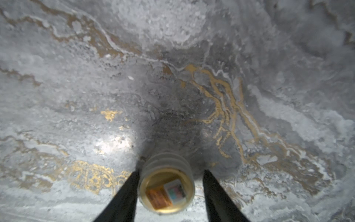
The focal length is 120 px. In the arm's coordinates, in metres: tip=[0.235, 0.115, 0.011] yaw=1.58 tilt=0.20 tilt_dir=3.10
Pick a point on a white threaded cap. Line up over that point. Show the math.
White threaded cap: at (166, 189)
Going straight down, the gripper lands at: (170, 178)
Gap right in the image ~ -0.003 m
Gap up in the image ~ 0.001 m
Image right, in the arm's axes = (cos(yaw), sin(yaw)) = (cos(1.58), sin(1.58)) = (-0.009, 1.000)
Image up, in the arm's axes = (-sin(yaw), cos(yaw)) = (-1.000, -0.009)
Move = gap right * image right + gap up * image up = -0.003 * (-0.009, 1.000) + 0.001 * (-1.000, -0.009) = (-0.001, -0.003) m
Target = tip + move = (0.235, 0.115) + (-0.001, -0.003) = (0.234, 0.112) m
Length of the move = sqrt((-0.001)**2 + (-0.003)**2) = 0.003 m
Lined up already (within 0.02 m)? 0.003 < 0.02, so yes
